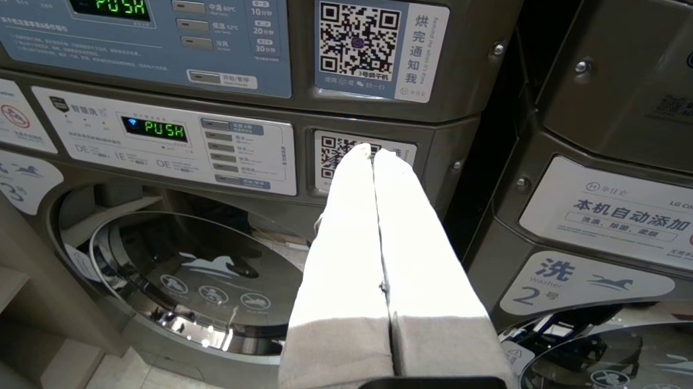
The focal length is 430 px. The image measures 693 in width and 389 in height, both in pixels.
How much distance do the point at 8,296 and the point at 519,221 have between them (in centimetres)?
96.8

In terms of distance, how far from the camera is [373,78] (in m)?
0.361

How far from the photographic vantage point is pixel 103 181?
0.523m

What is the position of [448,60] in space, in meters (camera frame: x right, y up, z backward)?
(0.080, 0.105, -0.342)

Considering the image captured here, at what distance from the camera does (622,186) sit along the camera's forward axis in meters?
0.393

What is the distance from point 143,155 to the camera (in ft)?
1.537

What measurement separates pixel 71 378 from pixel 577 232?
1268 mm

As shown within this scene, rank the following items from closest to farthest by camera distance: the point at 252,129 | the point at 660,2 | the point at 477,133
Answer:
1. the point at 660,2
2. the point at 252,129
3. the point at 477,133

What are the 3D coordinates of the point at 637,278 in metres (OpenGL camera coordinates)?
(0.315, -0.091, -0.478)

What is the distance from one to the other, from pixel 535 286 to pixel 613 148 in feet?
0.745

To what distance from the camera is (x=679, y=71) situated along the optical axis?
30.4 cm

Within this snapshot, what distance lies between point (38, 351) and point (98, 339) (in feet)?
0.675

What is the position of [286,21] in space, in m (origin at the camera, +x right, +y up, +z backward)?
(-0.045, 0.131, -0.325)

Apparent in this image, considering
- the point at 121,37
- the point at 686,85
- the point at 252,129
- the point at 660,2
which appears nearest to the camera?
the point at 660,2

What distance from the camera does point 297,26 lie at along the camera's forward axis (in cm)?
33.0

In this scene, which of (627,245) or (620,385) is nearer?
(627,245)

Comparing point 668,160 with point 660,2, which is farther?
point 668,160

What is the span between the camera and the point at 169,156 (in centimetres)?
46.2

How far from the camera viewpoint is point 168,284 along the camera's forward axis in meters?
0.751

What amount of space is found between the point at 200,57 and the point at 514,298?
46.5 cm

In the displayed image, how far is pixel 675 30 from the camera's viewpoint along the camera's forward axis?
286 millimetres

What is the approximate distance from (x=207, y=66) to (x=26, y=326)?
1.232 meters

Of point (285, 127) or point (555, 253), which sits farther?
point (555, 253)
